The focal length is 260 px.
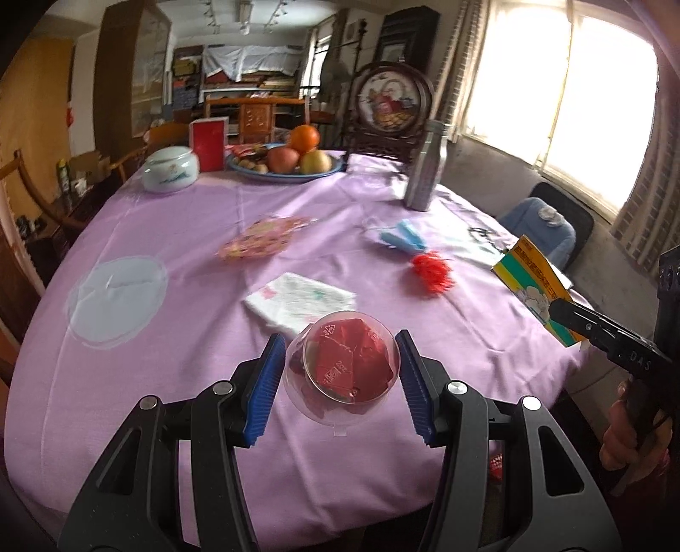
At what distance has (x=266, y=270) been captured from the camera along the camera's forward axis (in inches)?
12.22

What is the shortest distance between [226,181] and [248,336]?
1.439ft

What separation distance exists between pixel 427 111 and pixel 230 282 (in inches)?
28.04

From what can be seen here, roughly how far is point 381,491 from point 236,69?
5232 mm

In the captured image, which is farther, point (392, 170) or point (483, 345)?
point (392, 170)

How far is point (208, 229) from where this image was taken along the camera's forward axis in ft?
1.201

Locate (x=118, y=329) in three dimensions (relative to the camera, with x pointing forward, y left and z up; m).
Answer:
(0.195, 0.232, -0.060)

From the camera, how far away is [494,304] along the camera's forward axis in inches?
12.89

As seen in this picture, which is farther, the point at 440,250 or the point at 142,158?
the point at 142,158

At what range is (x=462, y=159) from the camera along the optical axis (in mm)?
1397

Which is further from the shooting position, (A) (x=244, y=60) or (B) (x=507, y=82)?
(A) (x=244, y=60)

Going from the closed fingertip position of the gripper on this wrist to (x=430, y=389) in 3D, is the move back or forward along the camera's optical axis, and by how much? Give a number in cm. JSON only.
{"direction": "back", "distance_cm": 5.5}

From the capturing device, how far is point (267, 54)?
3246mm

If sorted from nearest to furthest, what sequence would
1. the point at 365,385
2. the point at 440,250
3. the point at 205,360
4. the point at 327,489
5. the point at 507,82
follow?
the point at 365,385 < the point at 327,489 < the point at 205,360 < the point at 440,250 < the point at 507,82

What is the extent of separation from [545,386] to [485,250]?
0.307 metres

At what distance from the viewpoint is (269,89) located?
12.223ft

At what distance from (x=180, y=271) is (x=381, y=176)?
597 mm

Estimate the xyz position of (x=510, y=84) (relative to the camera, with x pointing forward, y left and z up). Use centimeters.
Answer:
(91.1, -92.8, 102.5)

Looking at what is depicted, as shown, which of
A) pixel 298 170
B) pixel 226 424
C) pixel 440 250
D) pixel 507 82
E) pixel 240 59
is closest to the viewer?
pixel 226 424

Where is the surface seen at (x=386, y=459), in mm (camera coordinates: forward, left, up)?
(158, -35, -141)

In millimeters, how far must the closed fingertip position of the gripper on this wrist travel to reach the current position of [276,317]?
137

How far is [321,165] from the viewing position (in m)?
0.589

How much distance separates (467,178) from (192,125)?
4.825 ft

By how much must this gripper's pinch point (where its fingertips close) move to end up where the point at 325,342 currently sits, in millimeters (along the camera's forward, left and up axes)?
(-23, 6, 5)

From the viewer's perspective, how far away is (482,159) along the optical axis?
126.2cm

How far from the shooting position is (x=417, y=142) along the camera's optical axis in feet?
2.266

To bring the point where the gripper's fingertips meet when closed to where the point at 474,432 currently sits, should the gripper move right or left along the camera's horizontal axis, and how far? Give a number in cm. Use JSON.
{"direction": "right", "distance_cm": 3.6}
